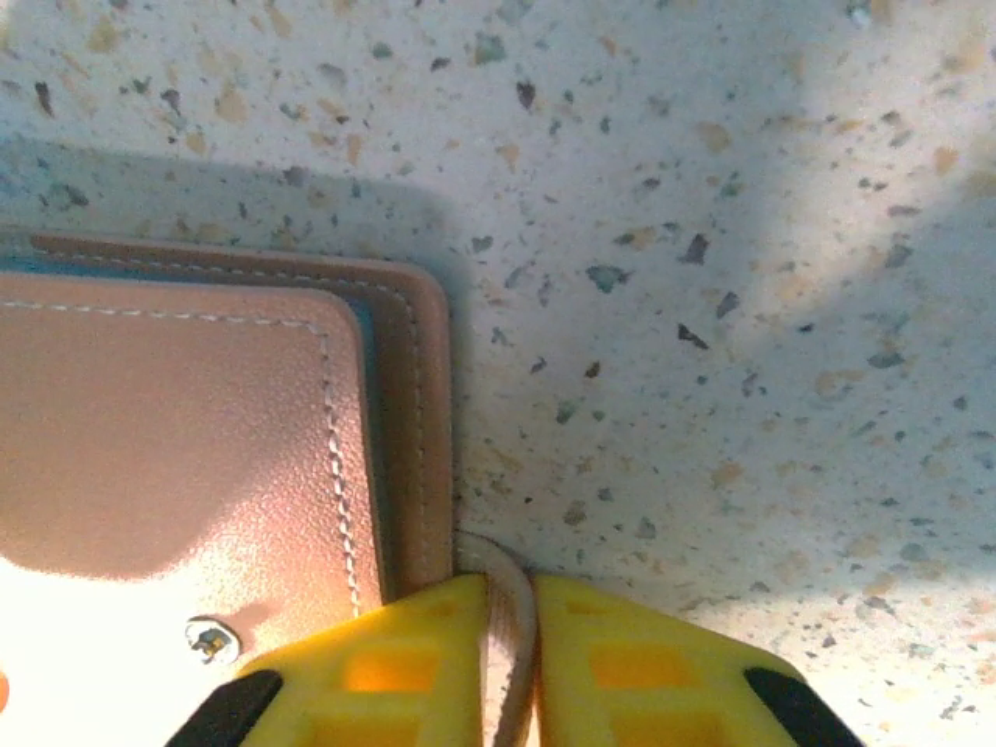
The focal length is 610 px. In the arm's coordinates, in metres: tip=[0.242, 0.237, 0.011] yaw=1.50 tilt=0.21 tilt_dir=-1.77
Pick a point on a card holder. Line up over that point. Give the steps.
Card holder: at (171, 420)
Where the gripper would land: (509, 606)
Error right in the picture ≈ -0.041 m
Error up in the picture ≈ 0.033 m
Picture right, in the arm's axes = (cos(yaw), sin(yaw)) = (cos(1.50), sin(1.50)) = (0.071, 0.997)
Picture up, in the arm's axes = (-sin(yaw), cos(yaw)) = (-0.997, 0.071)
Move = error right × picture right + error up × picture up = -0.041 × (0.071, 0.997) + 0.033 × (-0.997, 0.071) = (-0.036, -0.039) m
Goal = tip + move = (0.242, 0.237) + (-0.036, -0.039) = (0.206, 0.198) m
Length of the move = √((-0.036)² + (-0.039)²) = 0.053 m
Lined up before the move (within 0.02 m)? 0.053 ≥ 0.02, so no
